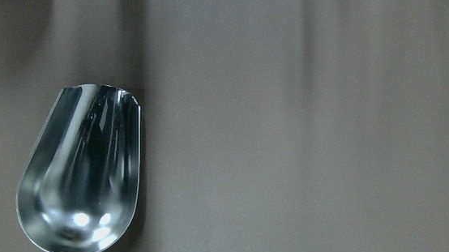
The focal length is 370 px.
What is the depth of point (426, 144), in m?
0.353
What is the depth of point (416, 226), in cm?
35.8
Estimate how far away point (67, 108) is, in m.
0.320
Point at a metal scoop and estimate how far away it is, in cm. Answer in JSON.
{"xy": [77, 194], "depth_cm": 32.2}
